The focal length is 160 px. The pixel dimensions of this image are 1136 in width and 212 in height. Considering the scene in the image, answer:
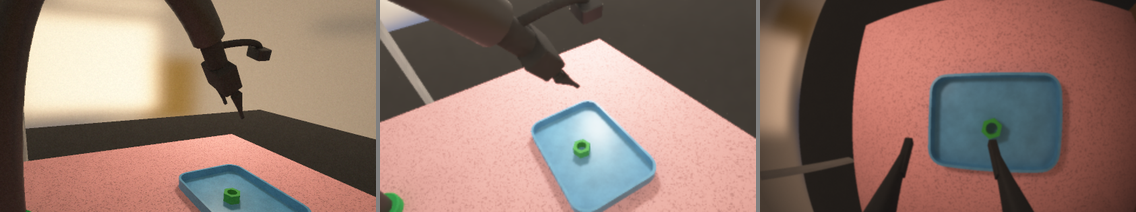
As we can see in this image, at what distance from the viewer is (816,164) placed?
1.248 metres

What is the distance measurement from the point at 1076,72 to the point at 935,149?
1.256 ft

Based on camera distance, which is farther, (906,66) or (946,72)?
(906,66)

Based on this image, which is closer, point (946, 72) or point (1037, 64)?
point (1037, 64)

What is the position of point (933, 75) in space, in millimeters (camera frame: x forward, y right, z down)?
(382, -36, -74)

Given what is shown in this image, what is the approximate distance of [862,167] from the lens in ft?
1.501

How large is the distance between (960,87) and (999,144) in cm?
15.2

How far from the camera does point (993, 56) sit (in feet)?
1.094

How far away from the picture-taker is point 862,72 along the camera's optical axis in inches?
18.87

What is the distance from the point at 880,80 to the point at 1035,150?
45.9cm

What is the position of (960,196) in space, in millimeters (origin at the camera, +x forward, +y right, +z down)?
(339, 28, 223)

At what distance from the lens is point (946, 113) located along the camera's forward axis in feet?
1.183

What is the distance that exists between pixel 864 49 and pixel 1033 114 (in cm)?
56.9

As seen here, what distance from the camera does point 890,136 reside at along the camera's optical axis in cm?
41.7

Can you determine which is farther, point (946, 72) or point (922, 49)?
point (922, 49)

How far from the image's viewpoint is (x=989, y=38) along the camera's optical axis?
1.113 ft

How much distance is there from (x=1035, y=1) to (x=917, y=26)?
0.341m

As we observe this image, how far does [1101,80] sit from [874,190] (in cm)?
73.1

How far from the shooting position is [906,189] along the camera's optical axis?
1.285ft

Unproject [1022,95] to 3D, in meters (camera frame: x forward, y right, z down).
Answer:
(0.304, 0.158, -0.022)

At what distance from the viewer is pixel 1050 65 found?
28.7cm
